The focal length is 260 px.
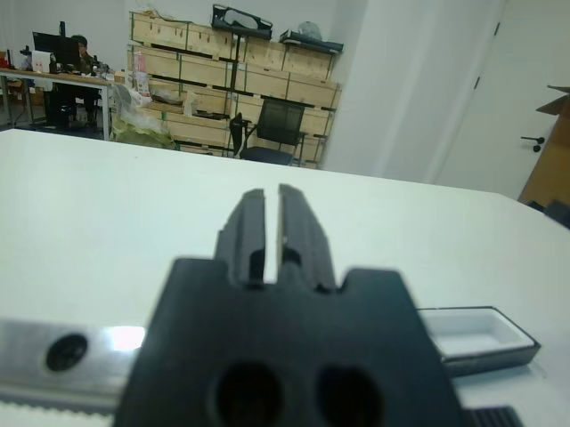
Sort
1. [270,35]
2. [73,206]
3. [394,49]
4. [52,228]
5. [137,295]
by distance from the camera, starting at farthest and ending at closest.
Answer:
1. [270,35]
2. [394,49]
3. [73,206]
4. [52,228]
5. [137,295]

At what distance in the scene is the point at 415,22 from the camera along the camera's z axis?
7.957 feet

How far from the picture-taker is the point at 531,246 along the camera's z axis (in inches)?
18.48

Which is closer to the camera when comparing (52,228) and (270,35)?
(52,228)

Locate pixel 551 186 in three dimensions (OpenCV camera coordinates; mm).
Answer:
(1636, -170, 1484)

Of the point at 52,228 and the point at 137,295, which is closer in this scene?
the point at 137,295

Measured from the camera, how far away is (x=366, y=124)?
279.7 centimetres

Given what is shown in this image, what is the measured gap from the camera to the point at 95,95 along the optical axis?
3.25 meters

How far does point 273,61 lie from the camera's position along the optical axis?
10.069 feet

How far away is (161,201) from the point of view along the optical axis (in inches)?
15.74

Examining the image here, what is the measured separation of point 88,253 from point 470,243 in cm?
55.1

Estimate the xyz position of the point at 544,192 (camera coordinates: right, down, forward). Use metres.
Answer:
(1.630, -0.136, 1.524)

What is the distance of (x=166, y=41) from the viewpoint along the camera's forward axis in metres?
2.88

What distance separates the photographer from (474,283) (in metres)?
0.33

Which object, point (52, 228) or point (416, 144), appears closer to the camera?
point (52, 228)

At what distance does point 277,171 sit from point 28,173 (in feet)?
1.53

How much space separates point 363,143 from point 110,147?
272.1cm

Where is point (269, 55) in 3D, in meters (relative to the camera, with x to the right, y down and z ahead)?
(-0.030, -1.856, 3.042)

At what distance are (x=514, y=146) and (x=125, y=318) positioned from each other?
2.79 m

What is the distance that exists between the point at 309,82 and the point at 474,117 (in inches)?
65.04

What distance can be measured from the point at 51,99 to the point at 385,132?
12.884ft

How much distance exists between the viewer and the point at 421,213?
0.54 m

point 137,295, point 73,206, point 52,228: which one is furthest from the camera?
point 73,206
